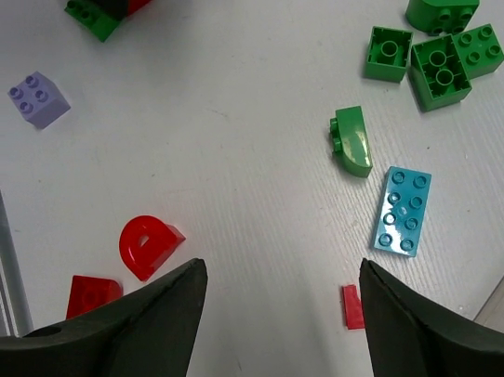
Would at least one of these be false in the camera view: 'the small green brick at 389,46 is left of the gripper', 'the gripper is right of the small green brick at 389,46'? -> yes
From the camera's view, which side of the gripper is the small green brick at 389,46 on, right or left? -> right
To get farther from the pale purple brick at 35,97, which way should the gripper slide sideways in the camera's view, left or right? -> right
